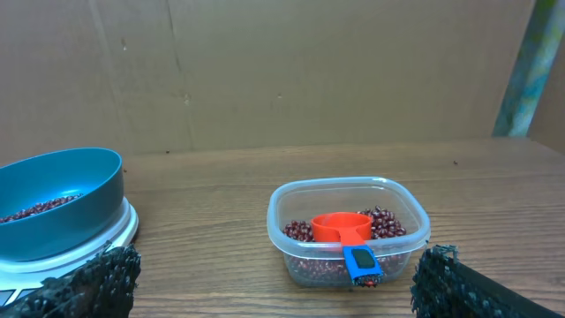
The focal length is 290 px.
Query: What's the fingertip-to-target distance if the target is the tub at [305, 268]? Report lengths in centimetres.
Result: approx. 19.6cm
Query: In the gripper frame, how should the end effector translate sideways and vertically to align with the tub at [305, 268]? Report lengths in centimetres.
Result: right: 2.3cm, down: 14.0cm
